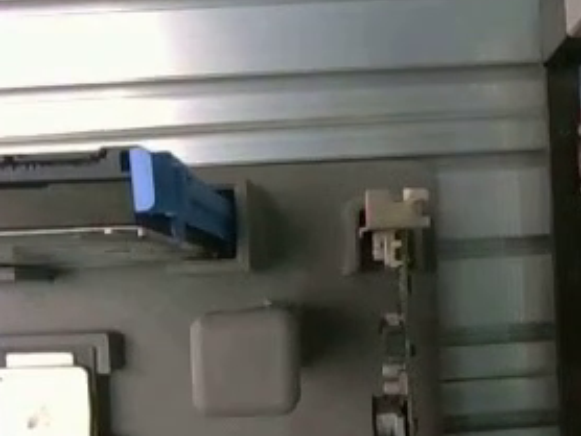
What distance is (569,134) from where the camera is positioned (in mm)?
351

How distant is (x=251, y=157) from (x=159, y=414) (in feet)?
0.403

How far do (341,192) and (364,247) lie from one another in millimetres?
43

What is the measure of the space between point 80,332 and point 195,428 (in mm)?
65

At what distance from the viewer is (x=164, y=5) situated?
39.3 centimetres

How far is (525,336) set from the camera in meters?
0.365

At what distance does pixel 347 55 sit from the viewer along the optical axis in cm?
38.3

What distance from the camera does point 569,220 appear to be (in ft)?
1.147

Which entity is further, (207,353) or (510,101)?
(510,101)

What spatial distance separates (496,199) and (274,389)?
0.183 metres

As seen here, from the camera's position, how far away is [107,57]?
1.288ft

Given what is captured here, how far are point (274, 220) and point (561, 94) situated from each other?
13.7 cm

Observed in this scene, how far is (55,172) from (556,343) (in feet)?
0.737

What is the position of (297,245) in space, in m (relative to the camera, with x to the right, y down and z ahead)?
(0.004, 0.013, 0.373)

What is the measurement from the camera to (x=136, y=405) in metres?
0.370

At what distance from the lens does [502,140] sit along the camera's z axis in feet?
1.223

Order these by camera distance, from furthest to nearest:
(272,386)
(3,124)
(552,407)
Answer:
(3,124)
(552,407)
(272,386)

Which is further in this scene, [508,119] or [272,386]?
[508,119]

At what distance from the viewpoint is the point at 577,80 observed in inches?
13.91

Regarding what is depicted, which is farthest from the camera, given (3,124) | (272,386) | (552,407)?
(3,124)

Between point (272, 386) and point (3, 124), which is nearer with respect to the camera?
point (272, 386)

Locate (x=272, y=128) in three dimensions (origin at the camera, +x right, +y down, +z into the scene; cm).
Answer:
(-0.7, -4.0, 38.3)

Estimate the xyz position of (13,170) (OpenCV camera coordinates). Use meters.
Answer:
(-0.072, -0.012, 0.229)
